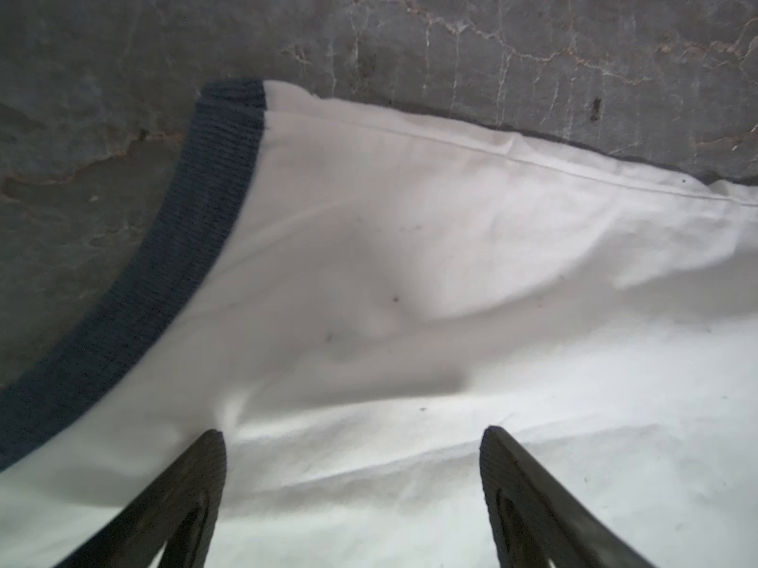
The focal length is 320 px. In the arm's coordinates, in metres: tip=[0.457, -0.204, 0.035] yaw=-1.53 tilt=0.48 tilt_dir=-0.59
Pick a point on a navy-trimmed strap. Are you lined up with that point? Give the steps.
Navy-trimmed strap: at (72, 379)
Going straight down, the gripper lands at: (342, 434)
Gap right in the image ≈ -0.074 m
Gap up in the image ≈ 0.025 m
Image right, in the arm's axes = (cos(yaw), sin(yaw)) = (cos(-1.53), sin(-1.53)) = (0.041, -0.999)
Image up, in the arm's axes = (-sin(yaw), cos(yaw)) = (0.999, 0.041)
Move = gap right × image right + gap up × image up = -0.074 × (0.041, -0.999) + 0.025 × (0.999, 0.041) = (0.022, 0.075) m
Goal = tip + move = (0.457, -0.204) + (0.022, 0.075) = (0.479, -0.129) m
Length of the move = √(0.022² + 0.075²) = 0.078 m
Lined up (within 0.02 m)? 0.078 ≥ 0.02, so no
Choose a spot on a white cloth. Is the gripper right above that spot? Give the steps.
White cloth: at (457, 277)
Going straight down, the gripper lands at: (342, 434)
Gap right in the image ≈ 0.040 m
Gap up in the image ≈ 0.049 m
Image right, in the arm's axes = (cos(yaw), sin(yaw)) = (cos(-1.53), sin(-1.53)) = (0.041, -0.999)
Image up, in the arm's axes = (-sin(yaw), cos(yaw)) = (0.999, 0.041)
Move = gap right × image right + gap up × image up = 0.040 × (0.041, -0.999) + 0.049 × (0.999, 0.041) = (0.051, -0.038) m
Goal = tip + move = (0.457, -0.204) + (0.051, -0.038) = (0.508, -0.242) m
Length of the move = √(0.051² + (-0.038)²) = 0.064 m
Lined up (within 0.02 m)? 0.064 ≥ 0.02, so no
